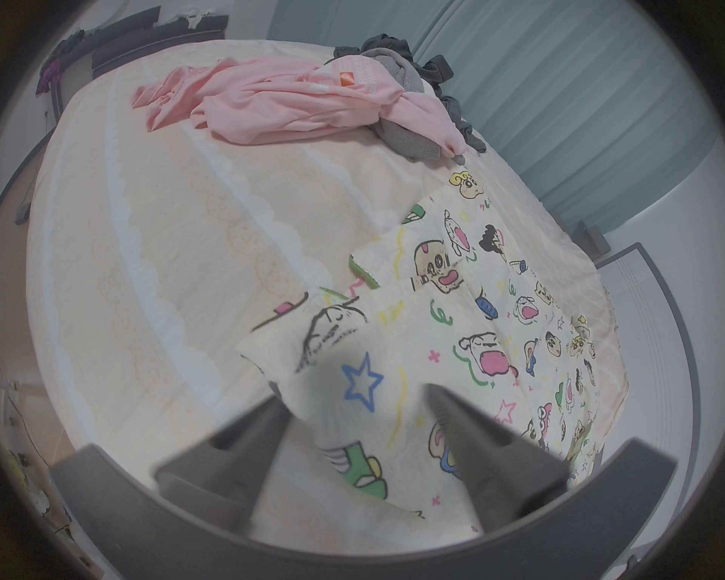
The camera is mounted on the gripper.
(1) the spot at column 407, row 446 vs the spot at column 222, row 175, which is further away
Solution: The spot at column 222, row 175 is more distant.
(2) Range to the spot at column 255, row 383 (inches)? Round it.
Solution: I'd say 3 inches.
(3) Would you say the spot at column 532, row 240 is behind the spot at column 329, row 337, depth-wise, from the camera's view? True or false?
Solution: true
(4) need distance the spot at column 222, row 175 to the spot at column 408, row 218
[inches] Round it.
Solution: Best guess: 6 inches.
(5) What distance separates the spot at column 408, row 218 from the camera (inches)? Round it.
Solution: 6 inches from the camera.
(6) Not the pixel distance, the real one: how far is the spot at column 496, row 227 from the spot at column 329, row 337 (inches)? Round it.
Solution: Close to 9 inches.
